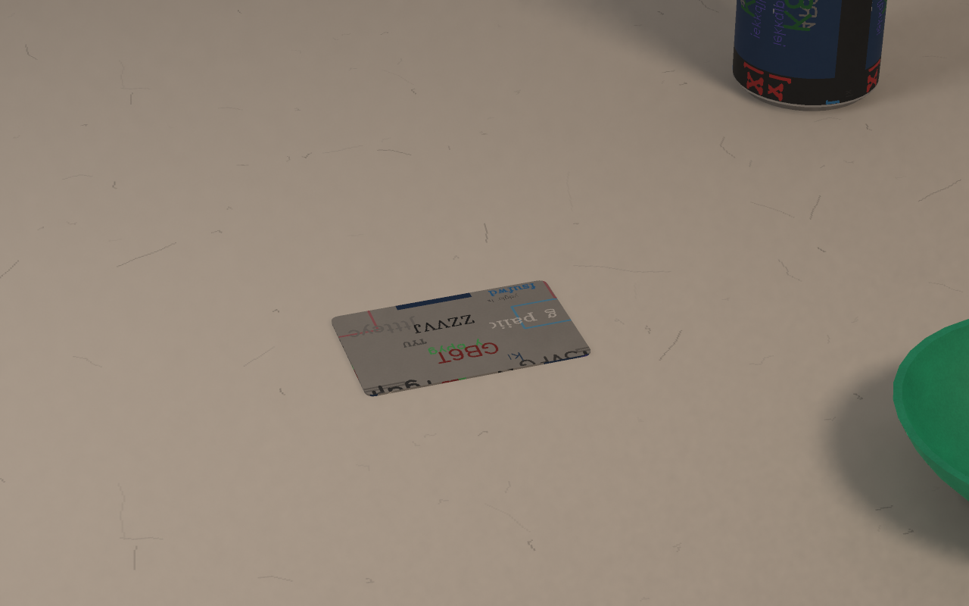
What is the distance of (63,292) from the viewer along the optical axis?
806mm

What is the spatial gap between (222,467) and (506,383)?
0.109 m

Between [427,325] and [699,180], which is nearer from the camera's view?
[427,325]

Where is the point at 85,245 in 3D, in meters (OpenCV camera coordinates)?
(-0.160, -0.023, 0.835)

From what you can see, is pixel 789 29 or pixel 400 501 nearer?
pixel 400 501

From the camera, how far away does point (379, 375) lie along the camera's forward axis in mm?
756

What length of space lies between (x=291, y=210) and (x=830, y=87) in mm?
246

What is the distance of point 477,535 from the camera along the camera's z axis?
2.230ft

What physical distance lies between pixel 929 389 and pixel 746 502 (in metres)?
0.078

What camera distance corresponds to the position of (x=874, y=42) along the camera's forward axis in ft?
3.017

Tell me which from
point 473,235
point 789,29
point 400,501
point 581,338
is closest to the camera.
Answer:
point 400,501

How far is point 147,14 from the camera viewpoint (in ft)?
3.343

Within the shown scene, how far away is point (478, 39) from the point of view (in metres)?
0.993

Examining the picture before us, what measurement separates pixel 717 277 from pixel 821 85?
14.8 centimetres

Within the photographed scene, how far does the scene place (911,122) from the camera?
91.9cm

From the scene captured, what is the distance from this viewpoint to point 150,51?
3.231 ft

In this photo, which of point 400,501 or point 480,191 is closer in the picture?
point 400,501

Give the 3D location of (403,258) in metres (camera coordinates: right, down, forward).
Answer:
(-0.032, -0.018, 0.825)

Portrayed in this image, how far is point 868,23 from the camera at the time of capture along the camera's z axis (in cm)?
90.9

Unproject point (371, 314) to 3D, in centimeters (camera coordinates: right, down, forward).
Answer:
(-4.3, 0.4, 78.9)

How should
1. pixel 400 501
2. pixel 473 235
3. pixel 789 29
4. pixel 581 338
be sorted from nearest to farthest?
1. pixel 400 501
2. pixel 581 338
3. pixel 473 235
4. pixel 789 29

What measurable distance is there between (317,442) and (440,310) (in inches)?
3.62

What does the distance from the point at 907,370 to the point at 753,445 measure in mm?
58
